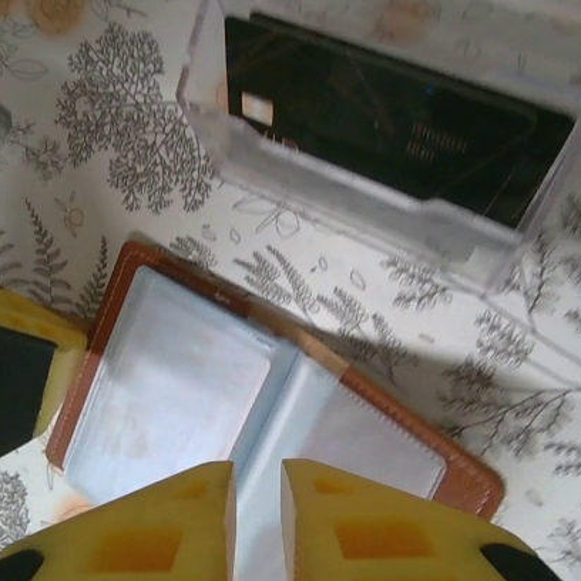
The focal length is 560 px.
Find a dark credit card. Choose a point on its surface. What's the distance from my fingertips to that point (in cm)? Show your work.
Where the fingertips would meet: at (259, 484), depth ≈ 9.3 cm
Dark credit card: at (429, 134), depth ≈ 14.3 cm
Ahead = object depth - fingertip depth = 14.3 - 9.3 = 5.0 cm
Right of the fingertips ≈ 4.5 cm
Down from the fingertips ≈ -7.1 cm
Distance = √(ahead² + right² + down²) = √(5.0² + 4.5² + (-7.1)²) = 9.8 cm
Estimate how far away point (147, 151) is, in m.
0.217
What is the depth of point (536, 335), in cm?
16.9
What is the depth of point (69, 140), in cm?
23.1
